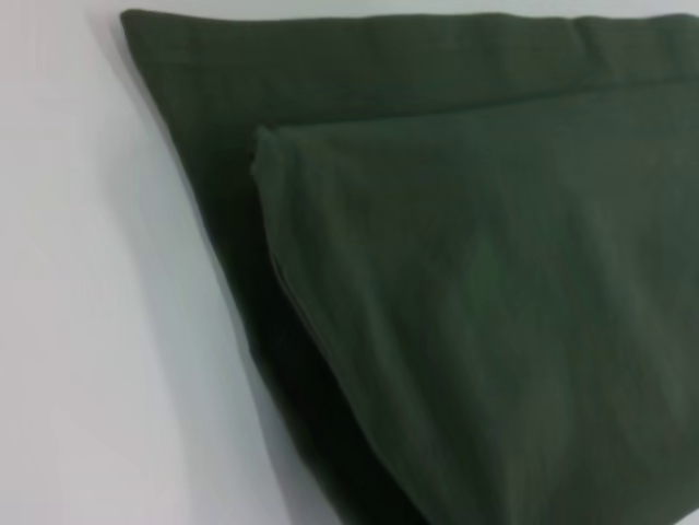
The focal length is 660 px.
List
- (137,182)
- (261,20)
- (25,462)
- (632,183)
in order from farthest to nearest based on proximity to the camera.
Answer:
1. (632,183)
2. (261,20)
3. (137,182)
4. (25,462)

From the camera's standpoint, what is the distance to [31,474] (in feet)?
0.604

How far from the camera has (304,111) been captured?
0.271 metres

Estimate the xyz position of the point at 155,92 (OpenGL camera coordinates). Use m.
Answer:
(-0.067, 0.063, -0.240)

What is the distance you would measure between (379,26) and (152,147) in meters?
0.129

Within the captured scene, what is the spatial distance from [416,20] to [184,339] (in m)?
0.194

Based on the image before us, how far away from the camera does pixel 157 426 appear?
0.662 feet

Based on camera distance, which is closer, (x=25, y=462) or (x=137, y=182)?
(x=25, y=462)

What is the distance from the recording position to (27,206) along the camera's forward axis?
0.205 metres

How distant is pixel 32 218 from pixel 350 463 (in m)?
0.128

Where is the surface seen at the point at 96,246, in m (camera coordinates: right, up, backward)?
(-0.077, 0.006, -0.209)

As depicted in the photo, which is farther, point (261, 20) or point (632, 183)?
point (632, 183)

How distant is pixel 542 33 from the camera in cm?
35.5

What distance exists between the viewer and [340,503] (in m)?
0.221

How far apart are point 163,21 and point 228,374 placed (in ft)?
0.440

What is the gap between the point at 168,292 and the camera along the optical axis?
0.216 metres

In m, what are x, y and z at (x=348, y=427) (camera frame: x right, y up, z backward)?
(0.002, -0.055, -0.227)

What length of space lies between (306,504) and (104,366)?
78 mm

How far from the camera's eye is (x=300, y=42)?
0.925ft

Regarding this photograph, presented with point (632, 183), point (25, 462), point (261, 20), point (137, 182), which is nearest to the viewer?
point (25, 462)

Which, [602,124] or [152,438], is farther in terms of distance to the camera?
[602,124]

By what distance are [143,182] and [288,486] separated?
0.112 metres

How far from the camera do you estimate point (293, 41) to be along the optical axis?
0.280m
